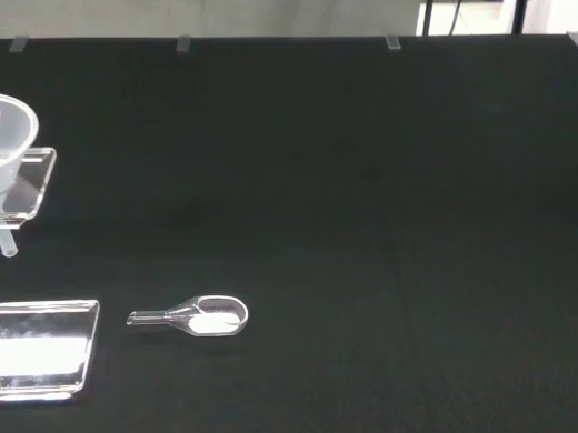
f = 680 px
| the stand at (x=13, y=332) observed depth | 23.6 inches |
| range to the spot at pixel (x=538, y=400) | 22.1 inches |
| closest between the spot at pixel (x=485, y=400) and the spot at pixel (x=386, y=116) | the spot at pixel (x=485, y=400) |
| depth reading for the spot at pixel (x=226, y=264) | 26.3 inches |
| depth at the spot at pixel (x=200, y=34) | 46.9 inches |
